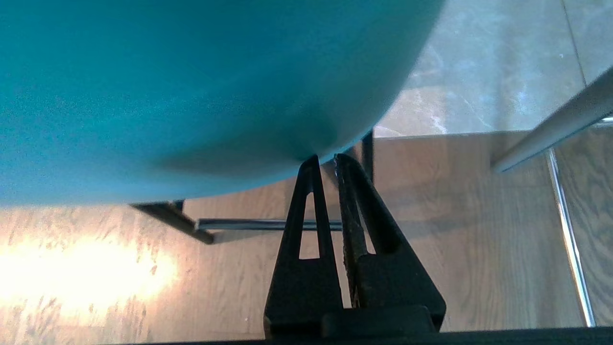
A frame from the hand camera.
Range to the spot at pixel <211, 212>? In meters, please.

0.768

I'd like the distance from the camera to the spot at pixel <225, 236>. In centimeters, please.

75.0

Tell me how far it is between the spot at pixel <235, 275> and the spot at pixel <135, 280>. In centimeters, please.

25.9

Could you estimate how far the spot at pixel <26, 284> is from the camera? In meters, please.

0.804

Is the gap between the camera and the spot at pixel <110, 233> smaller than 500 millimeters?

No

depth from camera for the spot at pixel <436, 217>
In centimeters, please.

67.9

